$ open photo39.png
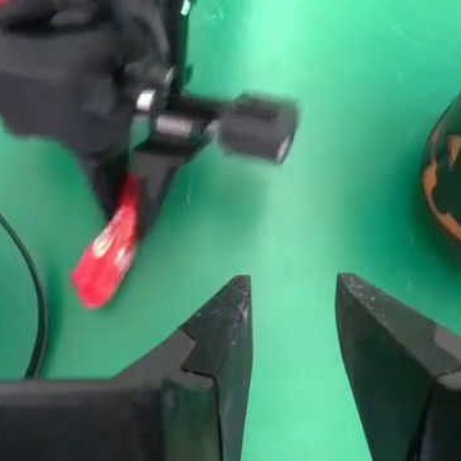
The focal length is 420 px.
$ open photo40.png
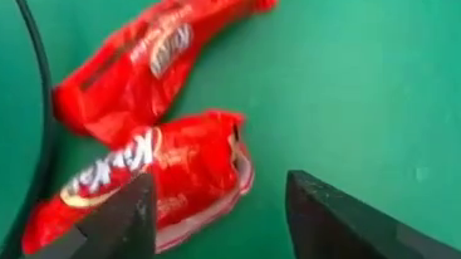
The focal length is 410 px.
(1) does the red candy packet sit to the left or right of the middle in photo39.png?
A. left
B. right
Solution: A
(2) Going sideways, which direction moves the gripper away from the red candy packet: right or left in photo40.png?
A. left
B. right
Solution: B
